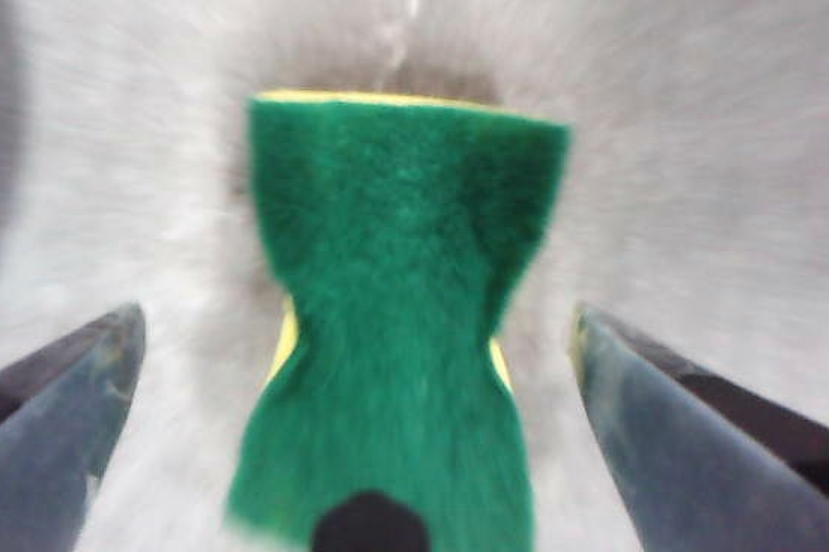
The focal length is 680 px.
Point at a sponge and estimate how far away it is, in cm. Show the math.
Position in the image: (402, 206)
Opposite edges: (388, 518), (410, 96)
Size in pixels = sqrt((410 - 388)^2 + (518 - 96)^2) = 423 px
Physical size: about 8.8 cm
Depth = focal length * physical size / size in pixels = 680 * 8.8 / 423 = 14.1 cm
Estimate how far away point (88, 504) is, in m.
0.111
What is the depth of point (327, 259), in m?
0.144
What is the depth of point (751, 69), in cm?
16.9
